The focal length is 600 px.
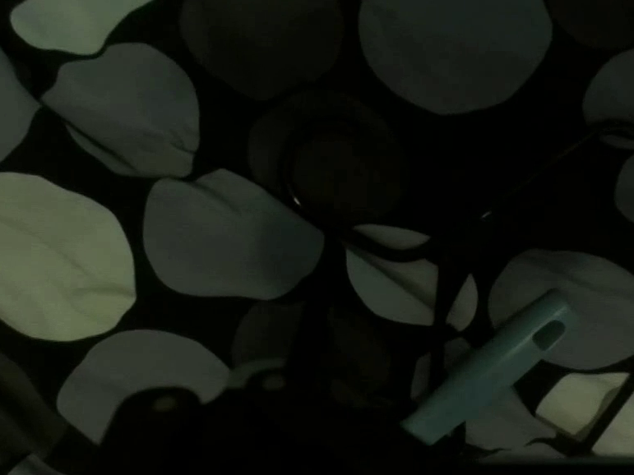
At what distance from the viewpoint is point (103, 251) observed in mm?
323

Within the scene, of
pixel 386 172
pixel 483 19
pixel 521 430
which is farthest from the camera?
pixel 521 430

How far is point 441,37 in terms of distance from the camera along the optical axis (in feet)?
0.94

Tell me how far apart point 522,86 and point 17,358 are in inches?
11.87

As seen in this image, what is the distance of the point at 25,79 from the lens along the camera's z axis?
322mm

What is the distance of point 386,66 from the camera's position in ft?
0.96

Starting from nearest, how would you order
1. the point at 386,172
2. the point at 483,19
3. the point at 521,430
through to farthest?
the point at 483,19 → the point at 386,172 → the point at 521,430

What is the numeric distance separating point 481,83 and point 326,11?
83 mm

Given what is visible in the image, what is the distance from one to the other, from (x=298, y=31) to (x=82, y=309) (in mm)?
184

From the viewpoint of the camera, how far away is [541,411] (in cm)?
33.3

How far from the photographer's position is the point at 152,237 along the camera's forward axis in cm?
31.6

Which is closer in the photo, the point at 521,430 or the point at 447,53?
the point at 447,53

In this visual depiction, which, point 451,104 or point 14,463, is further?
point 14,463

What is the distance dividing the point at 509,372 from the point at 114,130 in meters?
0.24

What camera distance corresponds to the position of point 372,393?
335 mm

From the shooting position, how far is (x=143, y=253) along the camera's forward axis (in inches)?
12.54

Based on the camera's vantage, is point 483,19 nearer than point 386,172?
Yes

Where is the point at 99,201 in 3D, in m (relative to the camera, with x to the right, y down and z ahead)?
(-0.108, -0.018, 0.317)

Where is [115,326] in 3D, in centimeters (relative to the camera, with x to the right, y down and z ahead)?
(-10.7, 4.8, 33.4)

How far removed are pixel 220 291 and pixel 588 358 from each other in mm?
203

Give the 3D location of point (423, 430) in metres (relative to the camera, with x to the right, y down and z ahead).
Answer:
(0.059, 0.107, 0.327)

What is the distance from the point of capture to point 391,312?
32.3cm

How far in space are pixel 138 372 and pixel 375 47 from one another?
0.21 meters
